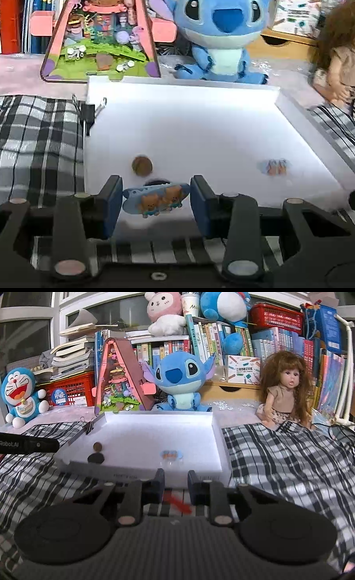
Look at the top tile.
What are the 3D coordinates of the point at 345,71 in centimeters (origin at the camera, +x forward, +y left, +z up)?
(54.3, -36.2, 14.5)

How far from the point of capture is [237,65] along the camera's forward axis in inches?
18.57

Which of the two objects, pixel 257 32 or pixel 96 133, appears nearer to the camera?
pixel 96 133

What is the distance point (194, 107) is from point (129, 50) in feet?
0.43

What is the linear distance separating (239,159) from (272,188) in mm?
52

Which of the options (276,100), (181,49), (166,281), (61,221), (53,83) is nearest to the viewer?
(166,281)

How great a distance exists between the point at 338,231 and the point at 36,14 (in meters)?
0.46

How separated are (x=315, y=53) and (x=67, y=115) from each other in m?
0.55

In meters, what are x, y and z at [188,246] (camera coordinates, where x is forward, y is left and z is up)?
(0.235, -0.009, -0.086)

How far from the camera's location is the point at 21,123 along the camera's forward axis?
30.1cm

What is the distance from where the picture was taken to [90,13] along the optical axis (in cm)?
38.3

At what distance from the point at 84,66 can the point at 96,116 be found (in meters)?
0.12

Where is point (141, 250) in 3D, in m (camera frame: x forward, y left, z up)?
(0.224, 0.028, -0.086)

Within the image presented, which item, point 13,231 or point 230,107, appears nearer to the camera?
point 13,231

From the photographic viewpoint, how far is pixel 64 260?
2.46 inches

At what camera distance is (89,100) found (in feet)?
1.18

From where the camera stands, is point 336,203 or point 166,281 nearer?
point 166,281

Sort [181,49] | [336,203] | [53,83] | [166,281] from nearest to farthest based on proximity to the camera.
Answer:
1. [166,281]
2. [336,203]
3. [53,83]
4. [181,49]

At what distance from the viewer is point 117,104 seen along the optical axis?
36.9 centimetres

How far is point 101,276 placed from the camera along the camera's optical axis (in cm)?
6.0

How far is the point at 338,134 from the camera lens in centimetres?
40.7

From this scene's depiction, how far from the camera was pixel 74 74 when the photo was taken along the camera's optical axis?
16.37 inches

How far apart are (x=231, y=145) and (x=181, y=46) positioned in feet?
0.88
